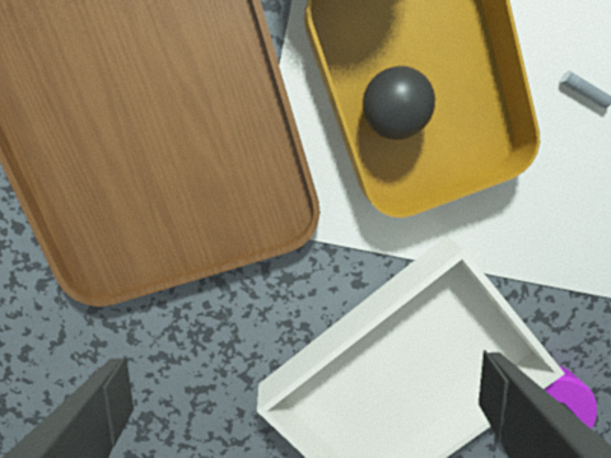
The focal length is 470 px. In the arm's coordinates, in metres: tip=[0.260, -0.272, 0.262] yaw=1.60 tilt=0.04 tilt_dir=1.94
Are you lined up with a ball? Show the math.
Ball: at (399, 102)
Where the gripper would land: (287, 194)
Offset right in the image ≈ 0.077 m
Offset up in the image ≈ 0.073 m
Image right, in the arm's axes = (cos(yaw), sin(yaw)) = (cos(1.60), sin(1.60)) = (-0.029, 1.000)
Image up, in the arm's axes = (-sin(yaw), cos(yaw)) = (-1.000, -0.029)
Move = offset right * image right + offset up * image up = 0.077 * (-0.029, 1.000) + 0.073 * (-1.000, -0.029) = (-0.075, 0.075) m
New position = tip + move = (0.260, -0.272) + (-0.075, 0.075) = (0.185, -0.197) m
Distance to move = sqrt((-0.075)^2 + 0.075^2) = 0.106 m
Lined up (within 0.02 m)? 0.106 >= 0.02, so no
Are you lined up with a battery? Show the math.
Battery: at (587, 89)
Where the gripper would land: (287, 194)
Offset right in the image ≈ 0.237 m
Offset up in the image ≈ 0.078 m
Image right, in the arm's axes = (cos(yaw), sin(yaw)) = (cos(1.60), sin(1.60)) = (-0.029, 1.000)
Image up, in the arm's axes = (-sin(yaw), cos(yaw)) = (-1.000, -0.029)
Move = offset right * image right + offset up * image up = 0.237 * (-0.029, 1.000) + 0.078 * (-1.000, -0.029) = (-0.085, 0.235) m
New position = tip + move = (0.260, -0.272) + (-0.085, 0.235) = (0.175, -0.037) m
Distance to move = sqrt((-0.085)^2 + 0.235^2) = 0.250 m
Lined up (within 0.02 m)? 0.250 >= 0.02, so no
